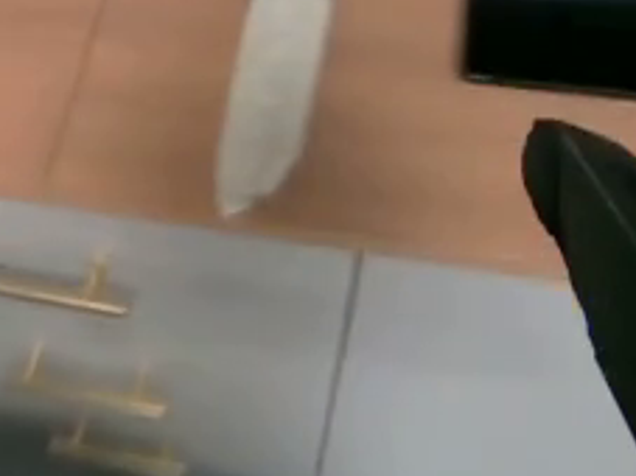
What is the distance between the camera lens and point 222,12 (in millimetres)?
479

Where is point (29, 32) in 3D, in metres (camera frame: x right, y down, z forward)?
(-0.154, -0.111, 0.468)

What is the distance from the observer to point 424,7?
1.606ft

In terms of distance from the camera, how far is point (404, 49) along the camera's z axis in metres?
0.48

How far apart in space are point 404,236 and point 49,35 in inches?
8.34

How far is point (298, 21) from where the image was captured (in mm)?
471

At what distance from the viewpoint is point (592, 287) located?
0.12 metres

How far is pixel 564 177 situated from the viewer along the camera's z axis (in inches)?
5.03

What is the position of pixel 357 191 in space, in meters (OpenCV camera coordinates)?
(0.017, -0.022, 0.448)

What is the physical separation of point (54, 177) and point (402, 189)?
168 mm

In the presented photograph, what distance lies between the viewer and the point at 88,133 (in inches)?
17.55

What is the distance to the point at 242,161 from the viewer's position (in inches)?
17.42

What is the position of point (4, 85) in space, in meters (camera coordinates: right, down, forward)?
(-0.163, -0.079, 0.454)

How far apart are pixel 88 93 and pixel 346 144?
13.2 centimetres

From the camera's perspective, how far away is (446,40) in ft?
1.58

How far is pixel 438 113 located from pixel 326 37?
0.226 feet
